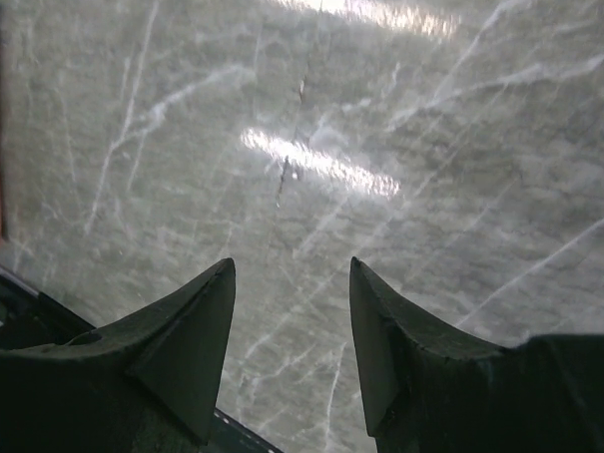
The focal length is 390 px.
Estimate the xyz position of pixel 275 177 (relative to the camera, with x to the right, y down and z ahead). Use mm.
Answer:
(-18, -34, 267)

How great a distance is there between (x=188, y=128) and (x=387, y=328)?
9.70 inches

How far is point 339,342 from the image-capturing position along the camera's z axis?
11.38 inches

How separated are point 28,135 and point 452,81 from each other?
38.8 cm

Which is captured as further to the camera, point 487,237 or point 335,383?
point 335,383

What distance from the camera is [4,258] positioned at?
48.1 centimetres

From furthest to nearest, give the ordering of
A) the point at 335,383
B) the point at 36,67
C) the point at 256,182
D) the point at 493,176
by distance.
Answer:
the point at 36,67, the point at 335,383, the point at 256,182, the point at 493,176

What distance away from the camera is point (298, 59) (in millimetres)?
234

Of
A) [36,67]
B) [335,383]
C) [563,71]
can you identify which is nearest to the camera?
[563,71]

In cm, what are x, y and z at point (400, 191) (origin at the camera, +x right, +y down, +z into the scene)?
(5.9, -2.1, 23.2)

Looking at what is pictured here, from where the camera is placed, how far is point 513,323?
22.7 cm

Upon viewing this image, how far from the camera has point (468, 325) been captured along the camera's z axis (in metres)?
0.240

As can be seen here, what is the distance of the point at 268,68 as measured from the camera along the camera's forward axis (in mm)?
244

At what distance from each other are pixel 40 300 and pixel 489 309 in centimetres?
48.5

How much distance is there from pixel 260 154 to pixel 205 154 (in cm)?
4.8

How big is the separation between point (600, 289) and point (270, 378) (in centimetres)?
24.6

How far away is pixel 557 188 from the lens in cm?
19.5

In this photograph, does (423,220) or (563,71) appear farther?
(423,220)

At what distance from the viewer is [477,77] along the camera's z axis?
0.195m

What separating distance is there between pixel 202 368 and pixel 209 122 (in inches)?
8.24

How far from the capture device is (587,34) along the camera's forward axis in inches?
6.72

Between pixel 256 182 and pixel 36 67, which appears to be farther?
pixel 36 67

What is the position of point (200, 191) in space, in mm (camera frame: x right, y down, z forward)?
(-78, -27, 302)
